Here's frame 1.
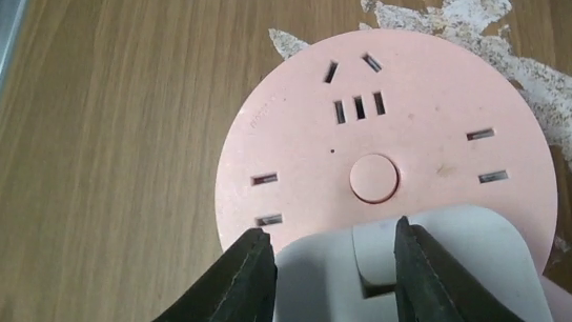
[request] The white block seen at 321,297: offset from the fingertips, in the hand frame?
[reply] 3 mm to the left / 7 mm down / 7 mm back
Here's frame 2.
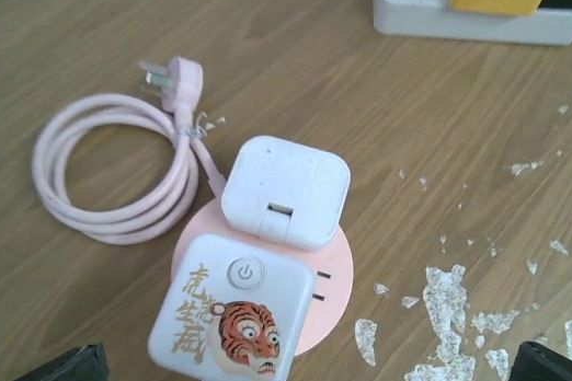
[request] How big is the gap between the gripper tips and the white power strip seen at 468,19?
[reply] 310 mm
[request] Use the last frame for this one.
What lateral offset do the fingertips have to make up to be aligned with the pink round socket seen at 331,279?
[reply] 15 mm to the right
